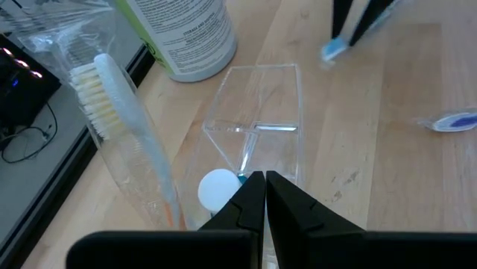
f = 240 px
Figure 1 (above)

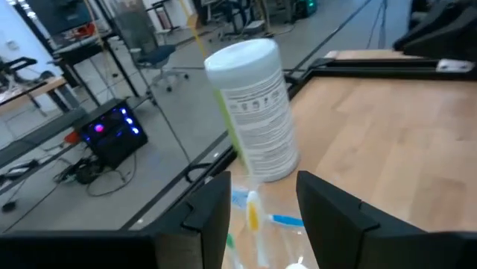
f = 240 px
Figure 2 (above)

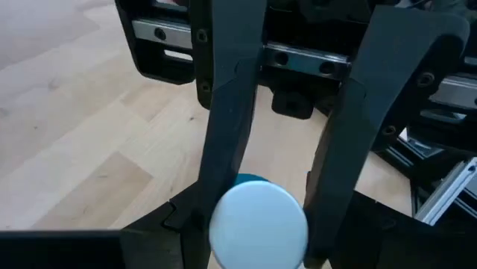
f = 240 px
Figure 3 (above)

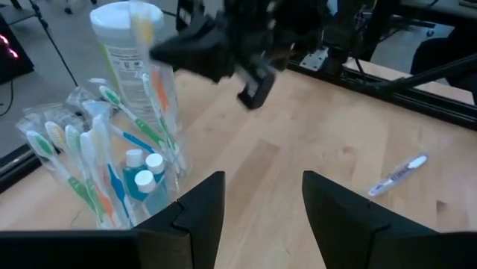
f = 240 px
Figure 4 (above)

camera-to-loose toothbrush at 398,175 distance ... 17.5 inches
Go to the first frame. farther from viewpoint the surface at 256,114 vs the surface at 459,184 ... the surface at 256,114
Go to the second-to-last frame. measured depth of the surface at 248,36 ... 3.1 inches
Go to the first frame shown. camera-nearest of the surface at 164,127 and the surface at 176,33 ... the surface at 176,33
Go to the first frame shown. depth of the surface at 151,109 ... 12.1 inches
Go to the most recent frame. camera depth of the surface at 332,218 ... 3.1 inches
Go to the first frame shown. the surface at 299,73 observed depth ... 10.7 inches
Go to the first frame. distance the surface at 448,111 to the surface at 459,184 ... 2.6 inches
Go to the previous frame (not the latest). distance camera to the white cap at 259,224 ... 2.1 inches
